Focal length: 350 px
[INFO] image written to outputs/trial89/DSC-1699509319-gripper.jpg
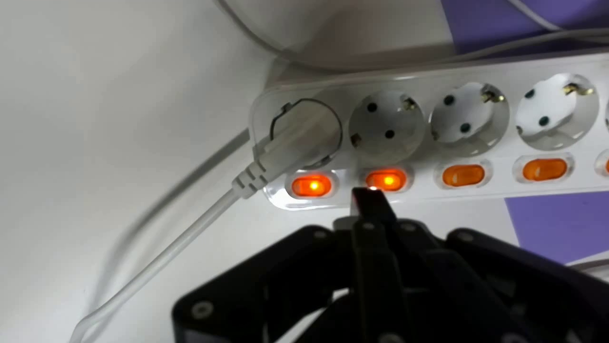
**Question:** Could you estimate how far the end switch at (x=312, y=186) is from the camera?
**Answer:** Around 0.201 m.

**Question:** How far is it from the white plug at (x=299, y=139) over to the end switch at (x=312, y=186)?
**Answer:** 0.039 m

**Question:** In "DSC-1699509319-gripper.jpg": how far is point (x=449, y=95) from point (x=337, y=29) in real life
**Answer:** ~0.075 m

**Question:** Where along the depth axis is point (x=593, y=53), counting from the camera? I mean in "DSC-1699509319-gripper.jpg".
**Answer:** Roughly 0.169 m.

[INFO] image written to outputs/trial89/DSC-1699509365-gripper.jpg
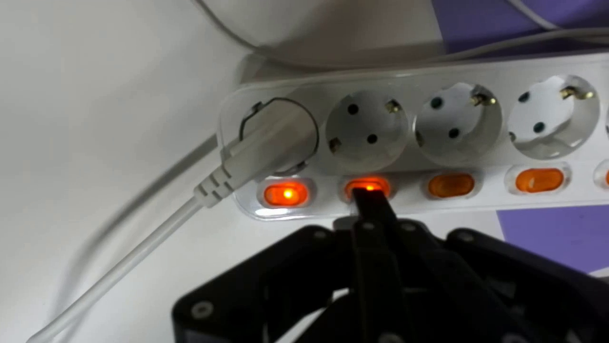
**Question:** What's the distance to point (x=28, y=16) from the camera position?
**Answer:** The depth is 0.197 m.

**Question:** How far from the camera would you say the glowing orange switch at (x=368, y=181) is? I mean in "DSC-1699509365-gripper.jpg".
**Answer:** Roughly 0.178 m from the viewpoint.

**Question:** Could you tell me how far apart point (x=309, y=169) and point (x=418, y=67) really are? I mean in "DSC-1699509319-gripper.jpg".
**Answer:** My estimate is 0.084 m.

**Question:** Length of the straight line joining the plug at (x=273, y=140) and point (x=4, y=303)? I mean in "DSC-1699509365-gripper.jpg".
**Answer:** About 0.267 m, straight-line.

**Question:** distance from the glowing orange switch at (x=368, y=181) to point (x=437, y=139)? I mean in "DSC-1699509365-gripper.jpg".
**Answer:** Approximately 0.043 m.

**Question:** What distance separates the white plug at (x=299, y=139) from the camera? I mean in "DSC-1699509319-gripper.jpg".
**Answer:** 0.172 m or so.

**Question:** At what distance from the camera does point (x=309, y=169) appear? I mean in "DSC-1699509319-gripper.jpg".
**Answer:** It's 0.197 m away.

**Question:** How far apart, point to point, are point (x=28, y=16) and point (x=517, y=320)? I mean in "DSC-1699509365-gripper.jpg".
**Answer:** It comes to 0.264 m.

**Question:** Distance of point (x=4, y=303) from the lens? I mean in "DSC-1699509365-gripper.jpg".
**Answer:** 0.265 m, roughly.

